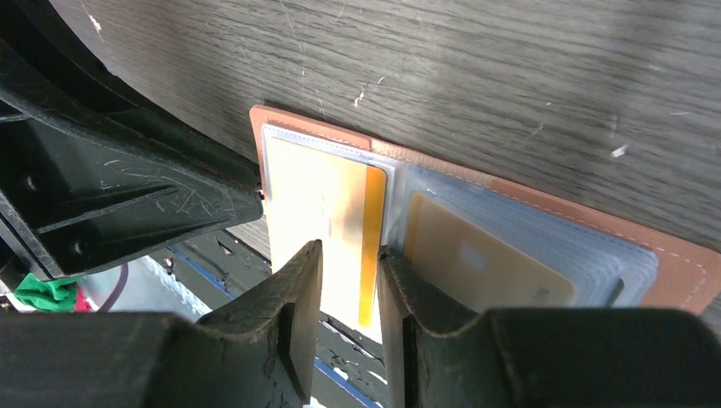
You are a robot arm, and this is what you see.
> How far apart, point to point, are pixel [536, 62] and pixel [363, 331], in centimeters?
14.2 centimeters
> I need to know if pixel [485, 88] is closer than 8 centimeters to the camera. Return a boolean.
false
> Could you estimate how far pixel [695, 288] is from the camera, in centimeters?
9.2 centimeters
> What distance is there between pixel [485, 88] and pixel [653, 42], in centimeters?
3.6 centimeters
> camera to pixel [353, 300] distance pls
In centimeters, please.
17.6 centimeters
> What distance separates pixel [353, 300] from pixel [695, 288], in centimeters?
12.3 centimeters
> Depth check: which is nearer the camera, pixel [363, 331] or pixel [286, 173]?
pixel [286, 173]
